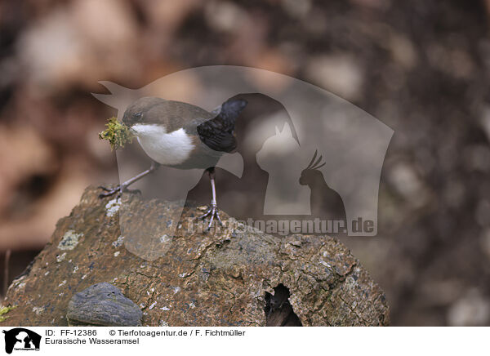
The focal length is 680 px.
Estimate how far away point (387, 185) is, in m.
0.818
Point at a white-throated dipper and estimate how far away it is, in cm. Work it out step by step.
Location: (182, 138)
Edge pixels: (133, 133), (236, 141)
Size in the image = √((236 - 133)² + (141 - 133)²) = 103 px
Physical size ≈ 11.5 cm
Depth = focal length × physical size / size in the image = 680 × 11.5 / 103 = 75.9 cm
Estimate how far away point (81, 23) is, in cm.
76.2
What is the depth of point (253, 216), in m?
0.750
